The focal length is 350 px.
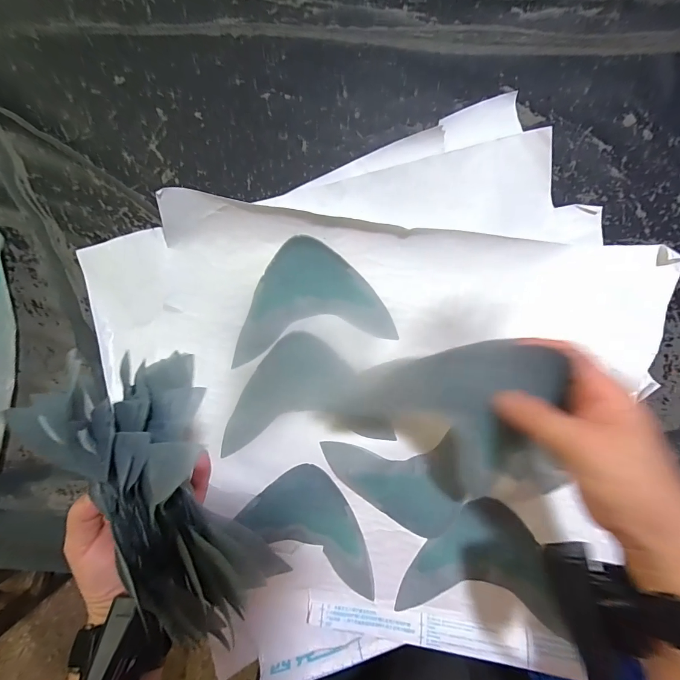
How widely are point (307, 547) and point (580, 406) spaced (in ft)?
0.941

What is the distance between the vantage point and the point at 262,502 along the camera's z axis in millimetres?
358

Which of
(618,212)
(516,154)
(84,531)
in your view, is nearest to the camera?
(84,531)

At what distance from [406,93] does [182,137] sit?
25.0cm

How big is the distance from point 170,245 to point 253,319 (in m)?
0.111

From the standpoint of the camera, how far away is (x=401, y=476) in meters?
0.368

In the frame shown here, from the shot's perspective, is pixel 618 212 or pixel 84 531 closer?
pixel 84 531

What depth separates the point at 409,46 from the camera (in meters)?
0.382

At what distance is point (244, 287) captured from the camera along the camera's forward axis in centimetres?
36.5

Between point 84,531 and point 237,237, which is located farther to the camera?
point 237,237

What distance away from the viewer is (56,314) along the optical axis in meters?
0.376

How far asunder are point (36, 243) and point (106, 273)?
0.099 metres

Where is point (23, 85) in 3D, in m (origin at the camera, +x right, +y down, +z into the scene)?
(-0.343, -0.276, 0.380)

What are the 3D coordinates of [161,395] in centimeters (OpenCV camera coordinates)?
(-11.1, 3.4, 21.8)

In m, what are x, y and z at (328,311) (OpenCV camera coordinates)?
(-0.012, -0.031, 0.375)

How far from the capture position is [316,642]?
349mm

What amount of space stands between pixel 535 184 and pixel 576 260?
0.089 m

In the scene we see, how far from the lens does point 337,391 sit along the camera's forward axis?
0.370 m

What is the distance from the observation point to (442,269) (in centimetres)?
36.4

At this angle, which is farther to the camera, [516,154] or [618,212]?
[618,212]

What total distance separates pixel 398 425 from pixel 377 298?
0.448 ft

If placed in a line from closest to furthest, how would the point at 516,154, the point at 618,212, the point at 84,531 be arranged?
the point at 84,531
the point at 516,154
the point at 618,212

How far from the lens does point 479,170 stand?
1.150ft
